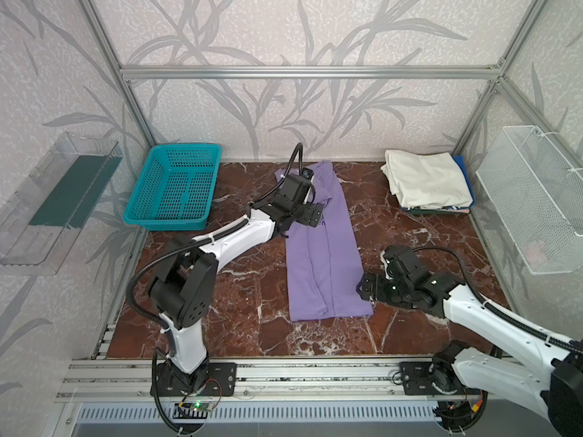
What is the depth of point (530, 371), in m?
0.52
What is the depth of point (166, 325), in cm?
53.0
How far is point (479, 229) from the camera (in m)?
1.09
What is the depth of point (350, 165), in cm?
123.5
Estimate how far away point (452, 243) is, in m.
1.01
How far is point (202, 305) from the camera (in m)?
0.51
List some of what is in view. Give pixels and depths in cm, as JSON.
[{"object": "teal plastic basket", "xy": [175, 190], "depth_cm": 114.3}, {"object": "folded blue t-shirt", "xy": [460, 159], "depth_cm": 120.3}, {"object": "folded cream t-shirt", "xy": [434, 180], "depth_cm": 106.1}]
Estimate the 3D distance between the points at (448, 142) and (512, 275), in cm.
53.5
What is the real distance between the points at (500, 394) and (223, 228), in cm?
58.7
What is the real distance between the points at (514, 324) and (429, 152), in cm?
88.2
